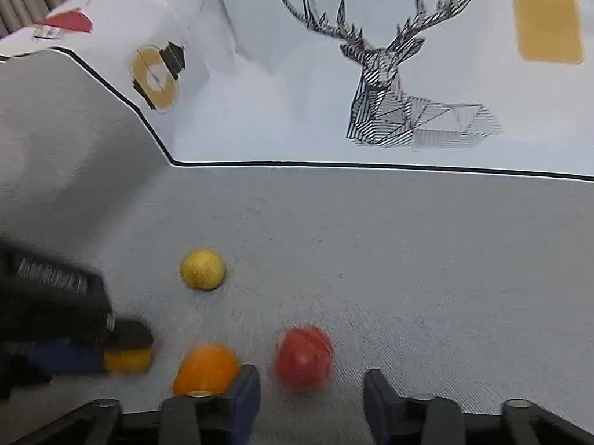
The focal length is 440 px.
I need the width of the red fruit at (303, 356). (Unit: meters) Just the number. 0.028
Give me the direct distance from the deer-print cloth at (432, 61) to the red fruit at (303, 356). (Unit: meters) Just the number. 0.283
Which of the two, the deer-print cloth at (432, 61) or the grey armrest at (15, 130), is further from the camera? deer-print cloth
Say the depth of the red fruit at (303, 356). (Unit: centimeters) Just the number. 19.5
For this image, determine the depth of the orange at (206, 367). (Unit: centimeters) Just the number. 19.6
